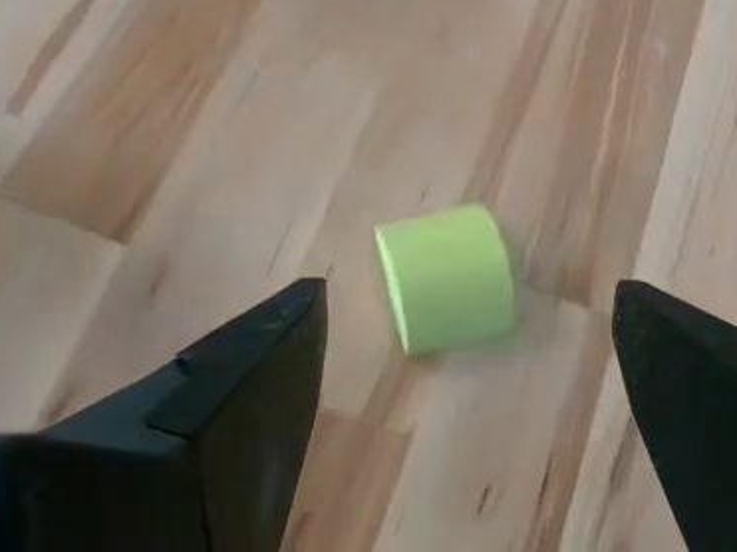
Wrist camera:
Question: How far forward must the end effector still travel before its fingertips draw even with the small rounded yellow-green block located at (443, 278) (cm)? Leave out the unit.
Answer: 4.7

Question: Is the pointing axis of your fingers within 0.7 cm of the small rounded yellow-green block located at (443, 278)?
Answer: no

